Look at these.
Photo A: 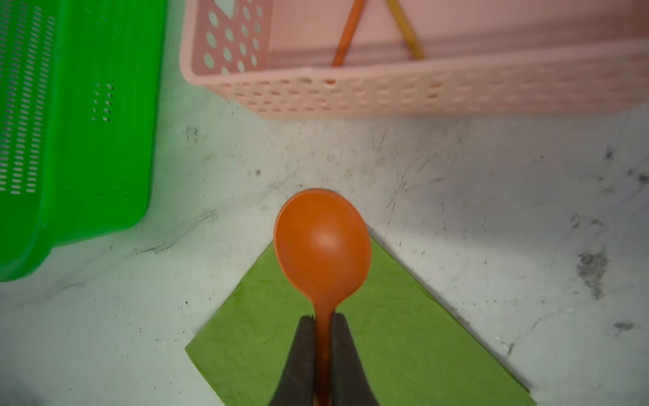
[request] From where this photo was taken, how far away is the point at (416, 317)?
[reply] Roughly 6.7 inches
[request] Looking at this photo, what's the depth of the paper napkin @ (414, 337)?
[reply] Roughly 6.6 inches
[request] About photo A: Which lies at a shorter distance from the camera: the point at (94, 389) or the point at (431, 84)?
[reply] The point at (431, 84)
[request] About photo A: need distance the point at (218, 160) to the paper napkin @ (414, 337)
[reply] Roughly 9.2 inches
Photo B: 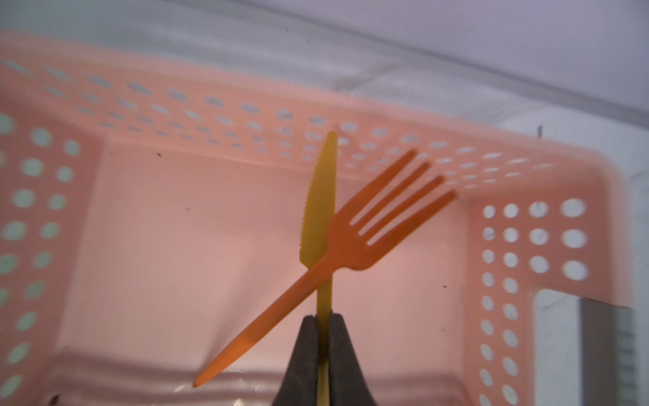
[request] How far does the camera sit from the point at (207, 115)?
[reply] Roughly 4.1 inches
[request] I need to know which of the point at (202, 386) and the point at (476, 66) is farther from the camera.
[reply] The point at (476, 66)
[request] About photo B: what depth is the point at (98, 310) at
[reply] Roughly 5.2 inches
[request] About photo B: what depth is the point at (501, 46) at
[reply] Roughly 7.8 inches
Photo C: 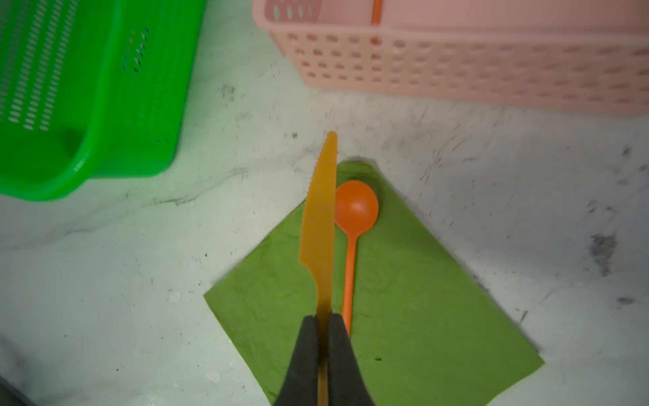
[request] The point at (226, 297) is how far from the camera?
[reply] Roughly 8.6 inches
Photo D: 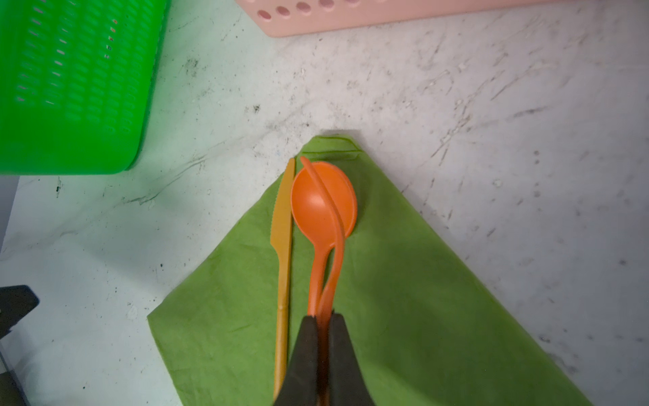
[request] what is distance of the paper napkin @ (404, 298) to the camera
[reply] Roughly 4.4 inches
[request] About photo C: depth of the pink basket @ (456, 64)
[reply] Roughly 5.9 inches
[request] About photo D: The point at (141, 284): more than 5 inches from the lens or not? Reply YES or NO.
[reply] YES
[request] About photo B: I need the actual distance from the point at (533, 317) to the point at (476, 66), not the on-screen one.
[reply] Roughly 7.5 inches
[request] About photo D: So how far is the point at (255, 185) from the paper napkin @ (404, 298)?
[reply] Roughly 4.6 inches
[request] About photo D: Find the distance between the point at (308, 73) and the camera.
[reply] Roughly 6.1 inches
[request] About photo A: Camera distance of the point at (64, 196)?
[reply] Roughly 6.9 inches
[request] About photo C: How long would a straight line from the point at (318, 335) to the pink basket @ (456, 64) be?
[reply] Roughly 6.7 inches
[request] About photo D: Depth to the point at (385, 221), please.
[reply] Roughly 4.7 inches
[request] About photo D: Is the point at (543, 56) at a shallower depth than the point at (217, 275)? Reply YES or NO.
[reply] YES
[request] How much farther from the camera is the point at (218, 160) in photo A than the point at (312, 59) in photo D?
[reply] 3.4 inches
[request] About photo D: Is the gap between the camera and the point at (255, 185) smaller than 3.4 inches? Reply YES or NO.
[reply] NO
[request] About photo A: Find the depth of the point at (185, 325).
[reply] Roughly 9.4 inches
